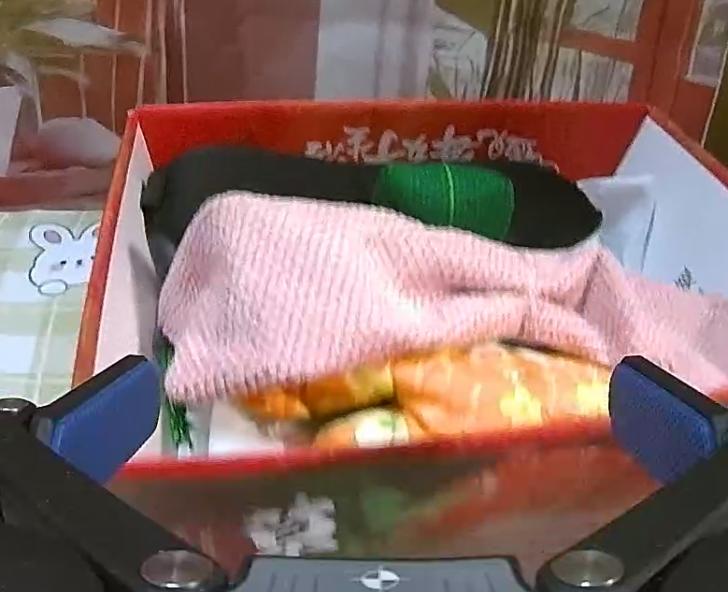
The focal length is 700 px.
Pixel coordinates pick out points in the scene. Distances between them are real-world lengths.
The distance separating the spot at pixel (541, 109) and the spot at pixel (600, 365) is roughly 0.170m.
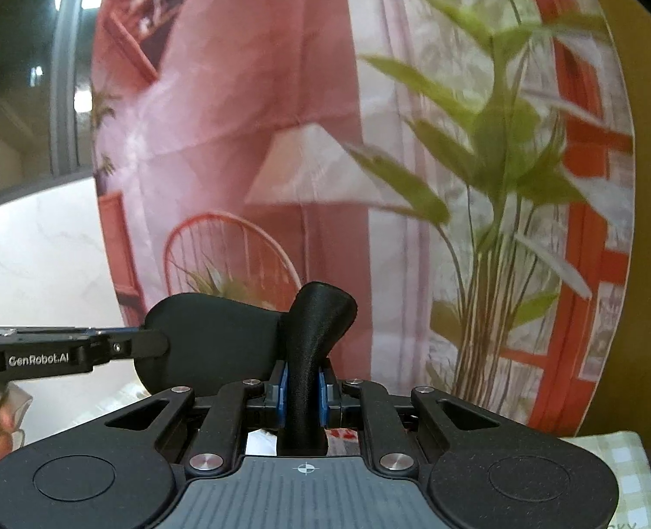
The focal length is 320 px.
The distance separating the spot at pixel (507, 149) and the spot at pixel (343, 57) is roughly 0.255m.
